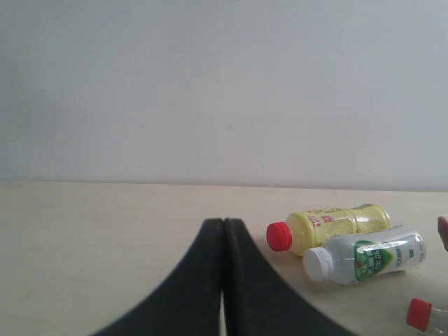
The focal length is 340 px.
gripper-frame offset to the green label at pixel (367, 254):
Right by 0.18 m, down by 0.21 m, forward by 0.27 m.
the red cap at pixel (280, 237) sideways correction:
Right by 0.08 m.
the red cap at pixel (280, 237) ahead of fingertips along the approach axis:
0.32 m.
